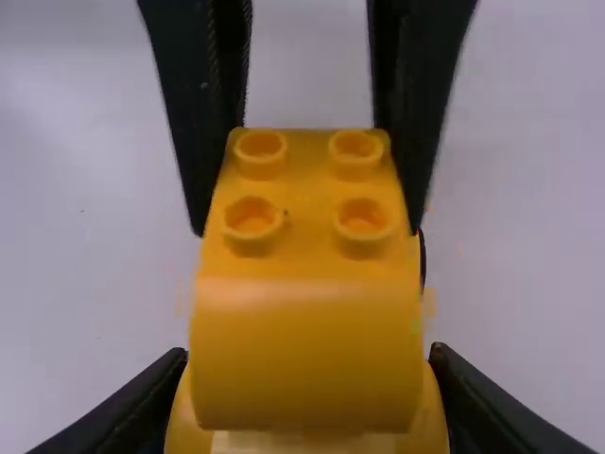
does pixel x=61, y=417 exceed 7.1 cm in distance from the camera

Yep

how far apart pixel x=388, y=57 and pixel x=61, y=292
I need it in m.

0.128 m

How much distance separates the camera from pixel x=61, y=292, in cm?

12.8 cm

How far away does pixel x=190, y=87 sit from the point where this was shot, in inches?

2.4 in

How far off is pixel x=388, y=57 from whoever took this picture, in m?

0.090 m

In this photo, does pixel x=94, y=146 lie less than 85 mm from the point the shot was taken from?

Nope

